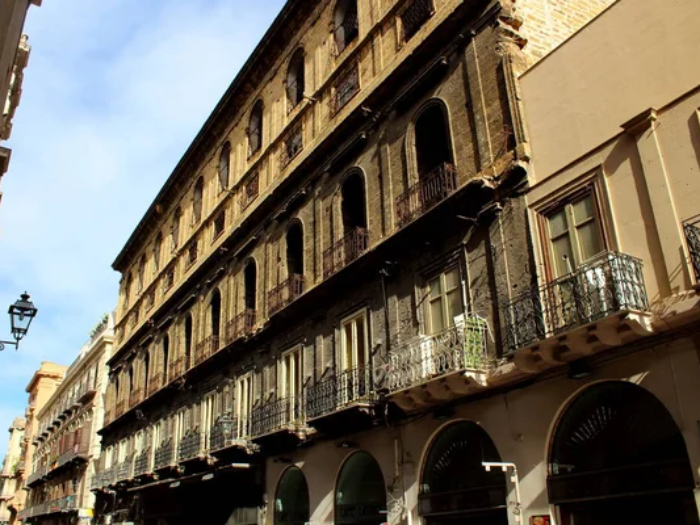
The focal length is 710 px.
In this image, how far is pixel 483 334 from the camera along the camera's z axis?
11740 mm

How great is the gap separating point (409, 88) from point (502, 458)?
26.1ft

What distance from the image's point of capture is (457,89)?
45.1 ft

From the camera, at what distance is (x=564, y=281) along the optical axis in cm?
983

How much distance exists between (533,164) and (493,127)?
1.32 meters

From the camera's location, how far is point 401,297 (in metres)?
14.0

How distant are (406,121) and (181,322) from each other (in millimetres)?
14630

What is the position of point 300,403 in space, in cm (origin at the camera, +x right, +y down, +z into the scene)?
(-119, 335, 1680)

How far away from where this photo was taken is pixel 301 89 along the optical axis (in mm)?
20761

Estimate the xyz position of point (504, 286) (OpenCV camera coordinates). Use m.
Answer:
(2.52, 0.39, 11.53)

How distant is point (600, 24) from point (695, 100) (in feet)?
7.99

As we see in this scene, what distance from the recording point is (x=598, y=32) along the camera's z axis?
11.1m

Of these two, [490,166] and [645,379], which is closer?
[645,379]

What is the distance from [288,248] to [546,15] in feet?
29.8

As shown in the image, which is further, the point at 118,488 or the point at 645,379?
the point at 118,488

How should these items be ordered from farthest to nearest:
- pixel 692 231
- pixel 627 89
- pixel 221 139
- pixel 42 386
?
pixel 42 386
pixel 221 139
pixel 627 89
pixel 692 231

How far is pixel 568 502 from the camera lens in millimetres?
9760

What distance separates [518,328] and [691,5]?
507cm

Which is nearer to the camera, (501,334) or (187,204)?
(501,334)

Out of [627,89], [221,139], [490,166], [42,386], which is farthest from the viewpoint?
[42,386]

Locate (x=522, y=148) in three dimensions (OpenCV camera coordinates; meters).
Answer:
(2.85, -1.88, 11.76)

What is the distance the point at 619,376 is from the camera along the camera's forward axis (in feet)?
31.2

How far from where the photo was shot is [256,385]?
1926cm
